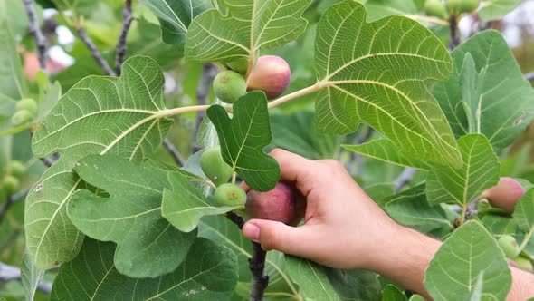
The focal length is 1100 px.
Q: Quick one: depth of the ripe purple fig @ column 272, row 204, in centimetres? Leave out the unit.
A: 85.2
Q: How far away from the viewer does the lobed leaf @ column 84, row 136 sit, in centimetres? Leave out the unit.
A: 84.8
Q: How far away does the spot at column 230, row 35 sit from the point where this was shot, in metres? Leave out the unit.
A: 0.822
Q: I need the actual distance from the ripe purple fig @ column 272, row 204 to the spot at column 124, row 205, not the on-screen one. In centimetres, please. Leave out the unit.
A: 11.8
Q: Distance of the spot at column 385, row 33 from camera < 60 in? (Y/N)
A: Y.
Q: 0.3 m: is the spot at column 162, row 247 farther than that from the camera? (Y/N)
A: Y.
